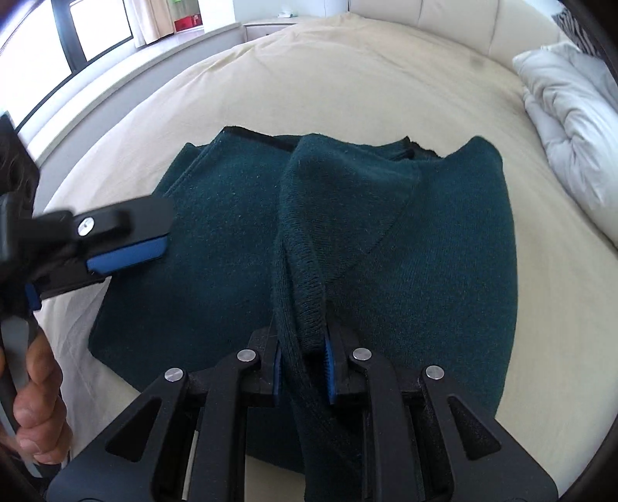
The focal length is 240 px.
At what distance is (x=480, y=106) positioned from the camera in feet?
1.070

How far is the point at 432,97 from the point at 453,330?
0.381 meters

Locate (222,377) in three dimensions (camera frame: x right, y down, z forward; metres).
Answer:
(-0.024, 0.039, 0.063)

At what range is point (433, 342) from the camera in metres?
0.116

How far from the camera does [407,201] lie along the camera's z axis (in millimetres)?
153

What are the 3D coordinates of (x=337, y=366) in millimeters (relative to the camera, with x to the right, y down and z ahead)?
(12, 39, 72)

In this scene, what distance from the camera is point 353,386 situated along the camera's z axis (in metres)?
0.065

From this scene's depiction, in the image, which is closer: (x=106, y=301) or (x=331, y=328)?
(x=331, y=328)

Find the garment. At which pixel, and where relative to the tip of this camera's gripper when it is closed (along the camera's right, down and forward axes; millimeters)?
(424, 246), offset (78, -38, 12)

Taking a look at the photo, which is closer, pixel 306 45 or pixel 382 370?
pixel 382 370

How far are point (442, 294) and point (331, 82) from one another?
33.9cm

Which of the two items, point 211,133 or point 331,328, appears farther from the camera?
point 211,133

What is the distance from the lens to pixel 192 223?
0.163 m

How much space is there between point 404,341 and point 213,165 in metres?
0.191

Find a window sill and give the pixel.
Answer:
[127,73]

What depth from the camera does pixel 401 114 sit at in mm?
264

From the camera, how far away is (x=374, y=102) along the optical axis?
276 mm

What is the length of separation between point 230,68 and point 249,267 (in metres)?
0.433

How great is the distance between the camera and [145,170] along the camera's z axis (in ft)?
0.728
